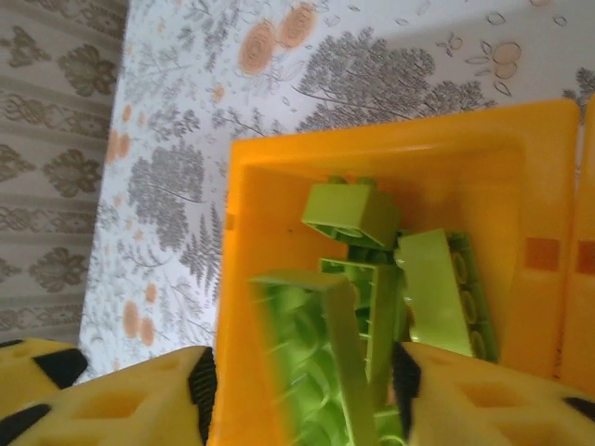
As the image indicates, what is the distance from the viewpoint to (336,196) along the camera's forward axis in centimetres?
15.7

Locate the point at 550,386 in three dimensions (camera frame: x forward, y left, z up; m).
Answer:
(0.066, -0.046, -0.030)

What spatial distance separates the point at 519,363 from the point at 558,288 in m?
0.02

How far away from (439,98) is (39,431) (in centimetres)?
18.8

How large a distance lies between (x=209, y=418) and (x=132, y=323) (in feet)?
1.14

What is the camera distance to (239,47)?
0.29m

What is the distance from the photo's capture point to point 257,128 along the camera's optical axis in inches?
10.60

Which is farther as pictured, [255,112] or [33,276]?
[33,276]

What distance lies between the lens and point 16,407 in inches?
7.43

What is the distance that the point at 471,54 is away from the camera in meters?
0.17

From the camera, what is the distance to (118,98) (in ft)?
1.50

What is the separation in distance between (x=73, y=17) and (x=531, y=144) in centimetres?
57.3

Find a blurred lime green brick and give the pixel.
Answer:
(307,362)

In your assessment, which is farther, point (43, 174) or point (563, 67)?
point (43, 174)

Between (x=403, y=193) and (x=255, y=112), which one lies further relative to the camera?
(x=255, y=112)

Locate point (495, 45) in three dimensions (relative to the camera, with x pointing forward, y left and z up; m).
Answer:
(0.162, -0.088, 0.080)

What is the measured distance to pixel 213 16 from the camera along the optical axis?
0.32m

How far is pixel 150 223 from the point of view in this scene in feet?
1.23
